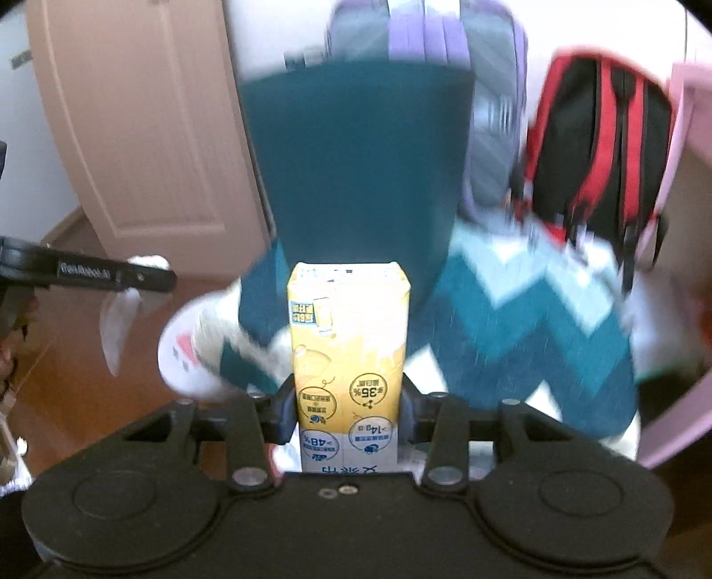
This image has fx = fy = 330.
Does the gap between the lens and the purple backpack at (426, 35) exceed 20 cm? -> Yep
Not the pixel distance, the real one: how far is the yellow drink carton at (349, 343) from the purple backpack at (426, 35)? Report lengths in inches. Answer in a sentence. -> Measured in 3D, the distance from the yellow drink carton at (349, 343) to the purple backpack at (426, 35) is 18.1 in.
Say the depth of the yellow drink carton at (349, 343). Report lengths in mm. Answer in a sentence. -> The depth of the yellow drink carton at (349, 343) is 104 mm.
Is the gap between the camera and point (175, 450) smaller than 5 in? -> Yep
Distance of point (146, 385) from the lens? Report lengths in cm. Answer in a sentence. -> Point (146, 385) lies at roughly 81.4 cm from the camera.
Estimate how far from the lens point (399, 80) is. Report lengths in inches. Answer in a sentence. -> The z-distance from the camera to point (399, 80) is 7.7 in.
